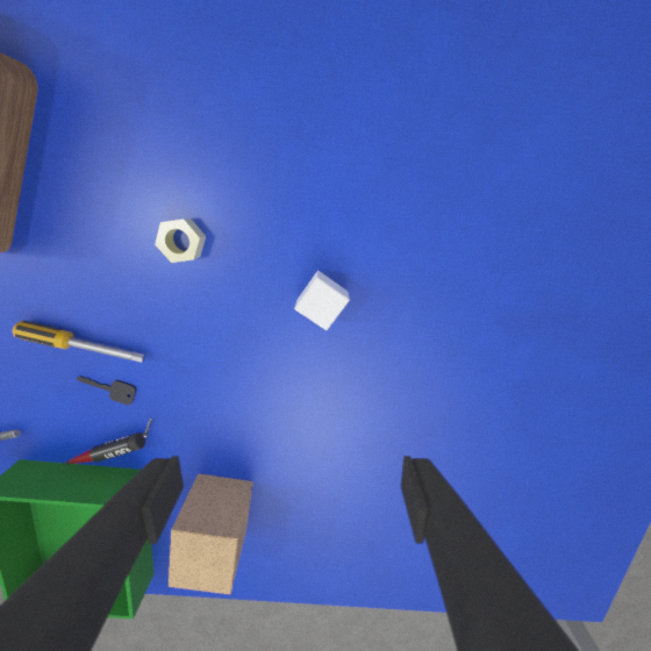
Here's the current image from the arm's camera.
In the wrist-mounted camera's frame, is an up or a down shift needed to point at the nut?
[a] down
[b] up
b
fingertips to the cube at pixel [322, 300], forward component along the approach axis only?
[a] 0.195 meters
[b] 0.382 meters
a
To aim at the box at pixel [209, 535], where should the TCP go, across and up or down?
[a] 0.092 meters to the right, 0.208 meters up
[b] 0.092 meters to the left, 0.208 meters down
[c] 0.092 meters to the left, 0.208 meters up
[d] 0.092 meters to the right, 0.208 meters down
b
